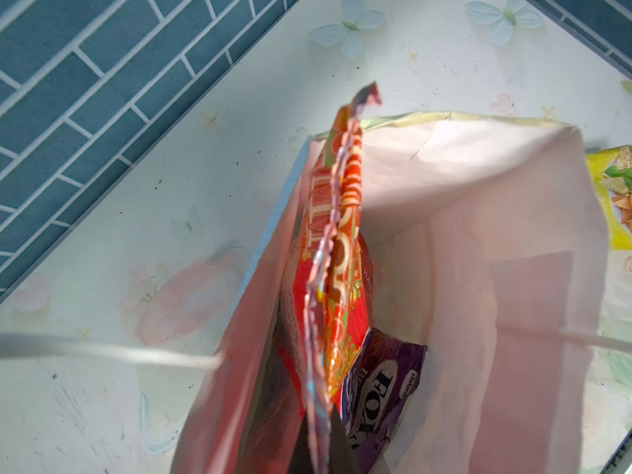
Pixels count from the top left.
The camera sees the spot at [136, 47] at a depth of 319 mm.
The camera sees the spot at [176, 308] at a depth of 355 mm.
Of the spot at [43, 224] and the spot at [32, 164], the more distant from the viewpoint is the spot at [43, 224].
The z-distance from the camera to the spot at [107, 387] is 341 mm.
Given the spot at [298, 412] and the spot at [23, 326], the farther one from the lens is the spot at [23, 326].
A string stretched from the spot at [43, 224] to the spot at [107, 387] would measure 226 mm.
